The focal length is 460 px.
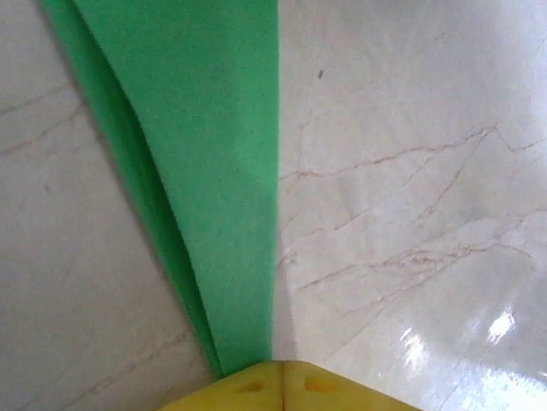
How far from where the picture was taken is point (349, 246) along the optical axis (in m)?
0.105

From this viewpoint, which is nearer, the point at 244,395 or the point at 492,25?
the point at 244,395

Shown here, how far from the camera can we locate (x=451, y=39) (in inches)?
4.71

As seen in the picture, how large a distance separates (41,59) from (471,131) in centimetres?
11.1

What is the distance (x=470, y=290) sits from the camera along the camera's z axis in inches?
5.58

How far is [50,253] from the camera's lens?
0.066 meters

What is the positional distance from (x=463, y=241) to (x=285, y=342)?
0.227 feet

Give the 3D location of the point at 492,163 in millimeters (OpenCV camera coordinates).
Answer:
(67, -13, 140)

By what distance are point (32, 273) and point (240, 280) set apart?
35 millimetres

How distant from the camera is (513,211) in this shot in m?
0.153

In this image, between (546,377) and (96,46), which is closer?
(96,46)

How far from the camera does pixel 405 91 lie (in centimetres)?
11.1

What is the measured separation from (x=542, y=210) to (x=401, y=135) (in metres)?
0.091

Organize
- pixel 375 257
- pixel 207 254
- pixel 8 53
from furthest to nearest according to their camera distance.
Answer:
1. pixel 375 257
2. pixel 207 254
3. pixel 8 53

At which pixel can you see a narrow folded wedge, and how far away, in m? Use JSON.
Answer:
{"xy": [204, 143], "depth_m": 0.078}

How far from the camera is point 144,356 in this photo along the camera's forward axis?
3.03 inches

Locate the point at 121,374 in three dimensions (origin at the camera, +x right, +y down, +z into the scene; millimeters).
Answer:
(-25, 28, 75)

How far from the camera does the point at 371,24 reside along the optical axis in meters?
0.101
